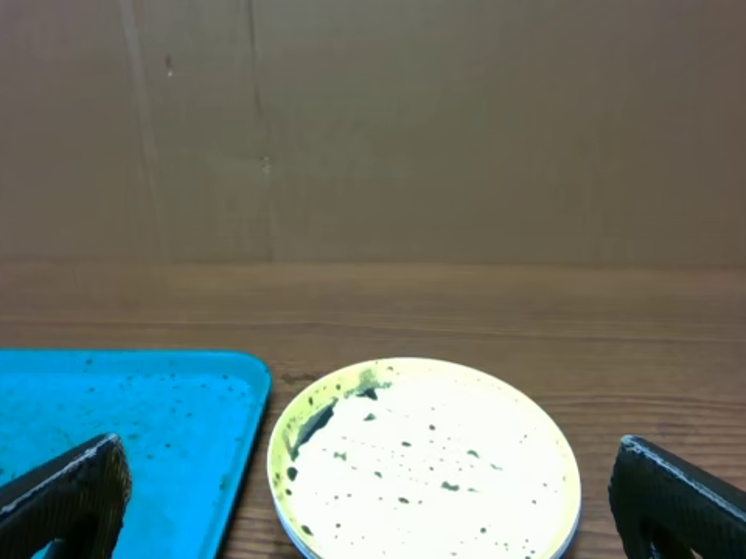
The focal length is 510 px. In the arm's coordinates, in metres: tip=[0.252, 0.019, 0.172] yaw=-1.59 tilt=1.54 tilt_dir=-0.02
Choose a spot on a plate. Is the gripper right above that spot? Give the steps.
Plate: pixel (428, 457)
Going straight down, the gripper lands: below the image
Offset right in the image ≈ 0.035 m
Offset up in the image ≈ 0.170 m
Image right, in the arm's axes = (cos(yaw), sin(yaw)) = (cos(-1.59), sin(-1.59)) = (-0.019, -1.000)
Image up, in the arm's axes = (-sin(yaw), cos(yaw)) = (1.000, -0.019)
Move = offset right × image right + offset up × image up = 0.035 × (-0.019, -1.000) + 0.170 × (1.000, -0.019) = (0.169, -0.038) m
Goal = tip + move = (0.252, 0.019) + (0.169, -0.038) = (0.421, -0.019) m
Length of the move = √(0.169² + (-0.038)²) = 0.173 m
Lined up (within 0.02 m)? 0.173 ≥ 0.02, so no
